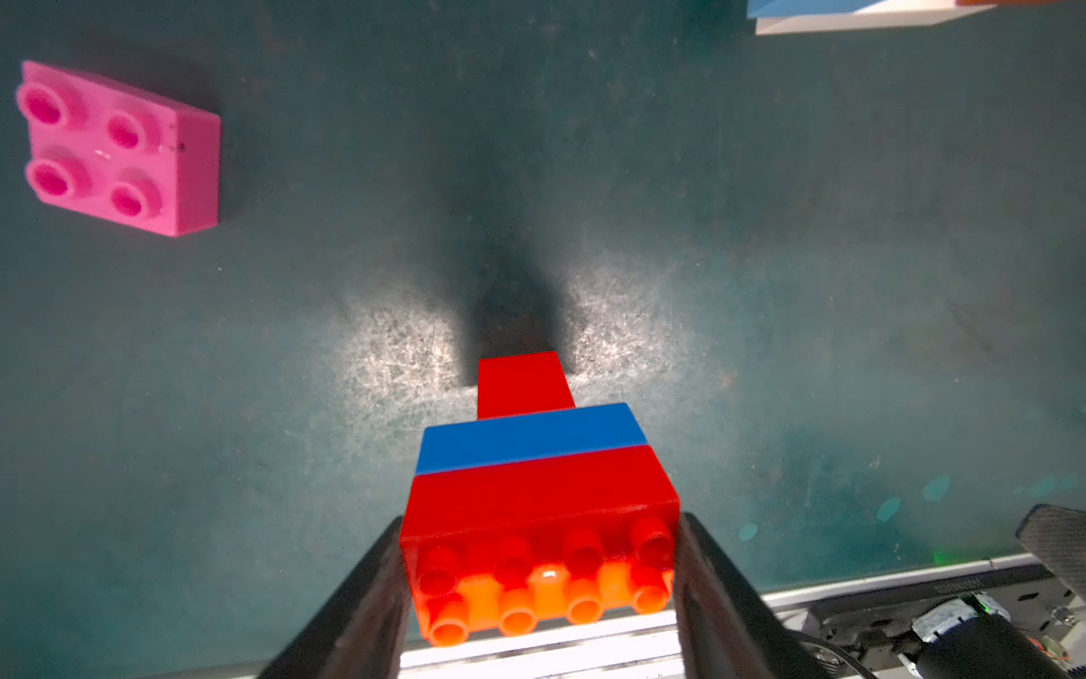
Please tell me the depth of the pink brick at (122, 147) as seen from the camera. 3.7 inches
wondering how long the blue brick at (601, 428) is 2.2 inches
